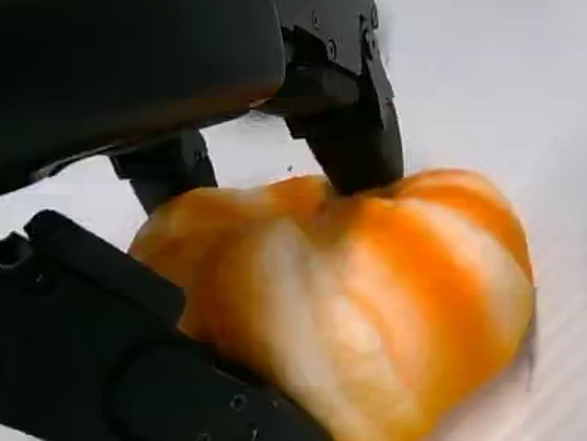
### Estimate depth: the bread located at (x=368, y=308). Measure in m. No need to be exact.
0.11 m

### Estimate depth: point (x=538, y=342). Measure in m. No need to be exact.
0.14 m

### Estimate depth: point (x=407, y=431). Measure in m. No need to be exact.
0.11 m

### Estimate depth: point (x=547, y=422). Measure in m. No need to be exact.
0.12 m

